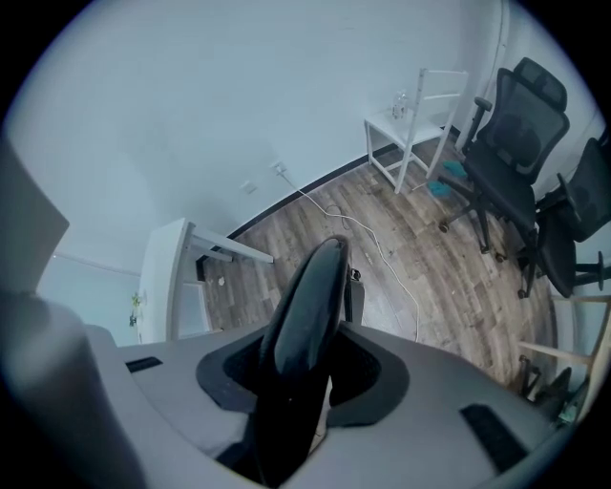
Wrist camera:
Of the point at (224, 298) and the point at (301, 117), the camera is farther from the point at (224, 298).
Of the point at (277, 195) and the point at (237, 237), the camera is farther from the point at (237, 237).
Of the point at (287, 258) and the point at (403, 332), the camera is farther from the point at (287, 258).
In this image, the depth of the point at (189, 153) is roughly 58 cm.
In the real scene, the point at (301, 117) and the point at (189, 153) are separated by 67 cm, point to point.
A string stretched from the point at (277, 195) to the point at (224, 298) would measure 109 cm.
